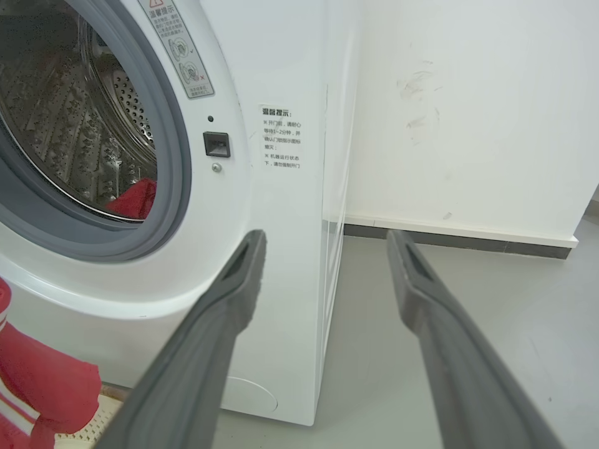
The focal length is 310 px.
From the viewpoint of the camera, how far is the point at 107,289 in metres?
0.438

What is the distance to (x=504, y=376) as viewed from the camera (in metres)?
0.059

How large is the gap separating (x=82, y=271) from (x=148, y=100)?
0.938 feet

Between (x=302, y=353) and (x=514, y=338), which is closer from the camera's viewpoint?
(x=302, y=353)

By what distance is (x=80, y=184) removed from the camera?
24.82 inches

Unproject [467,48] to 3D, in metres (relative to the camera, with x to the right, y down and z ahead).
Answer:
(0.382, -0.402, 0.662)

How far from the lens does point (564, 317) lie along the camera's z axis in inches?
27.32

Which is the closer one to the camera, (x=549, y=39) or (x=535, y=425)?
(x=535, y=425)

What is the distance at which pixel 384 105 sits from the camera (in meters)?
0.775

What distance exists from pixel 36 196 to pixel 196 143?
31.9 centimetres

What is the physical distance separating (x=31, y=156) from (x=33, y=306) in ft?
0.732

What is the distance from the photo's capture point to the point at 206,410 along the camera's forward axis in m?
0.065

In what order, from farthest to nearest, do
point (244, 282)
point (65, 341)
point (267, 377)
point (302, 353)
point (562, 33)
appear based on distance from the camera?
point (562, 33) → point (65, 341) → point (267, 377) → point (302, 353) → point (244, 282)

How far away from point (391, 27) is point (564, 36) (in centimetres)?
37.5

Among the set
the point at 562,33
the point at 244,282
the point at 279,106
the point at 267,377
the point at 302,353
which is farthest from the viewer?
the point at 562,33

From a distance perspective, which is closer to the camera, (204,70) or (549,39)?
(204,70)

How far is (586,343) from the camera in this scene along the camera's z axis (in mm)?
629

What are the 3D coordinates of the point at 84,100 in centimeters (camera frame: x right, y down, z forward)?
(-44.7, -25.8, 65.5)

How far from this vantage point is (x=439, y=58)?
68.8 centimetres

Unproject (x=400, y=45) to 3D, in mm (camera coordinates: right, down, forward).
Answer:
(236, -421, 695)

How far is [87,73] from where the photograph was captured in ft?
2.114

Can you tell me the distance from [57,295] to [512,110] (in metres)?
0.973

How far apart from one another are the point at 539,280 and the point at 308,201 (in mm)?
868
